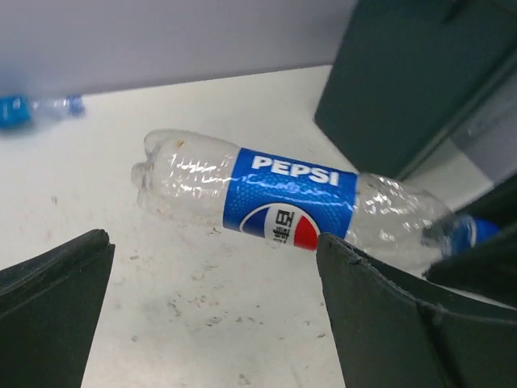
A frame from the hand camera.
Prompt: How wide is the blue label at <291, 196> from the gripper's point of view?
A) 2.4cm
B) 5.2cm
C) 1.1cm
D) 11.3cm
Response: B

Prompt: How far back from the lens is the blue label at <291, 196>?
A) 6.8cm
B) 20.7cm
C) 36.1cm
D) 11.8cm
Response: B

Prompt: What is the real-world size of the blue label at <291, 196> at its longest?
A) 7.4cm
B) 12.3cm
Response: A

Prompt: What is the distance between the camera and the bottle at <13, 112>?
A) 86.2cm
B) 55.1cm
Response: B

